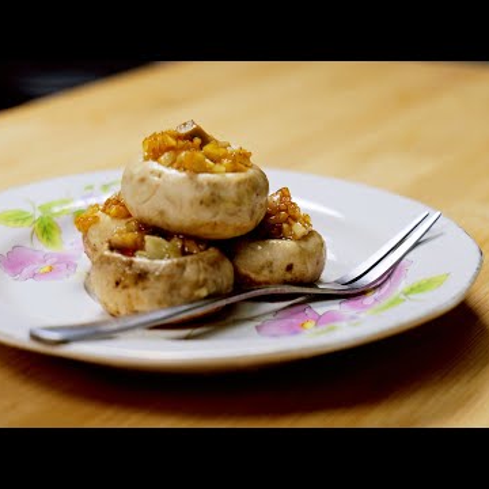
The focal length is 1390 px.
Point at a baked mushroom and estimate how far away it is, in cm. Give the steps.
Position in the image: (155, 270)
Edge pixels: (88, 273), (232, 268)
Apparent span = √((232 - 88)² + (273 - 268)²) = 144 px
Actual span ≈ 4.5 cm
Depth = focal length × actual span / apparent span = 1390 × 4.5 / 144 = 43.4 cm
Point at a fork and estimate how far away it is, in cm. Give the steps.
Position in the image: (218, 302)
Edge pixels: (34, 338), (438, 216)
Apparent span = √((438 - 34)² + (338 - 216)²) = 422 px
Actual span ≈ 14.3 cm
Depth = focal length × actual span / apparent span = 1390 × 14.3 / 422 = 47.1 cm
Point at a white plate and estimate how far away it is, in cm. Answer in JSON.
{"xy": [238, 337], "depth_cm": 43.3}
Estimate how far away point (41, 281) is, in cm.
47.4
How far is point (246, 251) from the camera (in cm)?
46.2
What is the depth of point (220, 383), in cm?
41.4
